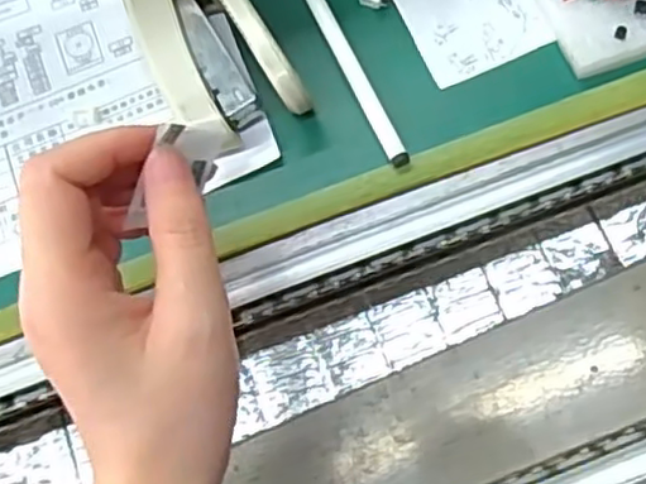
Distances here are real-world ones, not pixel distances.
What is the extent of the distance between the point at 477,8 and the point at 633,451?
192 mm

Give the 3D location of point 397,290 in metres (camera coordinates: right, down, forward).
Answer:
(0.040, 0.024, 0.424)

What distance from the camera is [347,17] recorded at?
0.345 metres

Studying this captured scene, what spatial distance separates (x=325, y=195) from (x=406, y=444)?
0.520ft

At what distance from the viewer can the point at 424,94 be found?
333 millimetres

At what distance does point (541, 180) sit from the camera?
32.5 cm

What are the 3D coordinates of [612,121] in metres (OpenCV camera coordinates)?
(0.120, -0.050, 0.318)

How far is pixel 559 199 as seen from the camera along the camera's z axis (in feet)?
1.082

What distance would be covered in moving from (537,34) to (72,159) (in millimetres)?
202

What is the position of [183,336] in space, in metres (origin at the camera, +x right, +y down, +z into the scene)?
(-0.039, 0.026, 0.239)

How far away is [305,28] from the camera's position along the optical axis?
0.345 metres

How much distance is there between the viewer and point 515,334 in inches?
16.39

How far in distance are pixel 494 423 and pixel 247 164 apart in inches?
7.30

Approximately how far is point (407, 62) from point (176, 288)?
0.510 ft

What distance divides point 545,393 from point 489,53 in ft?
0.586

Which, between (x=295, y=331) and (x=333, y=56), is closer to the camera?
(x=333, y=56)

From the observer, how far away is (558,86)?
32.1cm

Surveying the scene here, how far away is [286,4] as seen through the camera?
34.9cm

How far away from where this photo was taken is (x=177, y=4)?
0.332 meters
